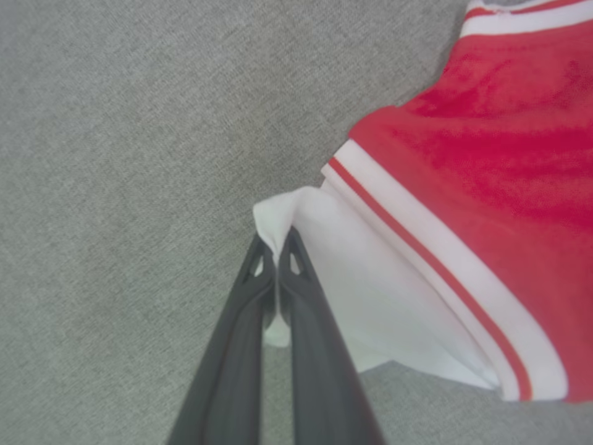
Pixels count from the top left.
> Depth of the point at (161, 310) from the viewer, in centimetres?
About 13.9 centimetres.
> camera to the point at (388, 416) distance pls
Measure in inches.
Looks like 5.2 inches.
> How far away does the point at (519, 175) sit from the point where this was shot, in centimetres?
Its depth is about 11.6 centimetres.
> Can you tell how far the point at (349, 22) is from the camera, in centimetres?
It's 12.5 centimetres away.
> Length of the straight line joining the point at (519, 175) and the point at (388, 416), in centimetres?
My estimate is 11.4 centimetres.
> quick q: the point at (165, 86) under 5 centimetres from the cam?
no
